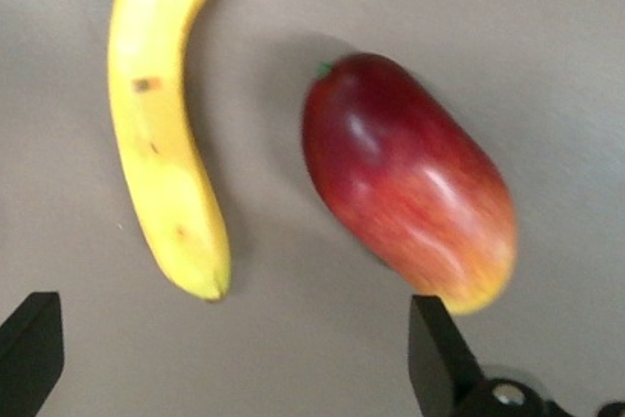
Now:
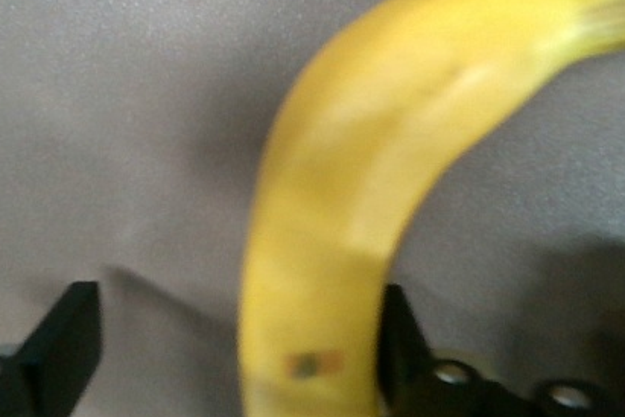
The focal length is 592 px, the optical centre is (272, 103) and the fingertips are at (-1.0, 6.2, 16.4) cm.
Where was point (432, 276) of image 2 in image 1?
[218, 61]
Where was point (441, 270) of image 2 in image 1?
[222, 57]
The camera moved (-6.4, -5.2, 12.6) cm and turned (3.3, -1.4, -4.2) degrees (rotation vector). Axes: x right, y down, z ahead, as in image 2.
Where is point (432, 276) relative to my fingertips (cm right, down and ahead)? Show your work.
Same point in image 1: (218, 61)
Lens distortion: small
With the camera's turn undone = (218, 61) rotated by (-3.3, 1.4, 4.2) degrees = (235, 92)
Disparity in x = 235 - 432 = -197 px
Pixels from centre = 235 - 272 = -37 px
Depth = (focal length * move right - pixels from centre * move ahead) / disparity = (592 * (-6.4) - (-37) * 12.6) / (-197) = (-3788.8 - (-466.2)) / (-197) = -3322.6 / (-197) = 16.9 cm
Right of the camera = (x - centre x) * depth / focal length = (432 - 272) * 16.9 / 592 = 4.6 cm
Down from the camera = (y - centre y) * depth / focal length = (276 - 103) * 16.9 / 592 = 4.9 cm
Offset = (right, down, depth) - fingertips = (4.6, 4.9, 16.9) - (-1.0, 6.2, 16.4) = (5.6, -1.3, 0.5) cm
If I closed now, would that point be between the fingertips? no
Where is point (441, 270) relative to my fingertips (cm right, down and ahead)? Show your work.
Same point in image 1: (222, 57)
Lens distortion: small
With the camera's turn undone = (222, 57) rotated by (-3.3, 1.4, 4.2) degrees = (239, 88)
Disparity in x = 239 - 441 = -202 px
Pixels from centre = 239 - 272 = -33 px
Depth = (focal length * move right - pixels from centre * move ahead) / disparity = (592 * (-6.4) - (-33) * 12.6) / (-202) = (-3788.8 - (-415.8)) / (-202) = -3373 / (-202) = 16.7 cm
Right of the camera = (x - centre x) * depth / focal length = (441 - 272) * 16.7 / 592 = 4.8 cm
Down from the camera = (y - centre y) * depth / focal length = (270 - 103) * 16.7 / 592 = 4.7 cm
Offset = (right, down, depth) - fingertips = (4.8, 4.7, 16.7) - (-1.0, 6.2, 16.4) = (5.8, -1.5, 0.3) cm
If I closed now, would that point be between the fingertips? no
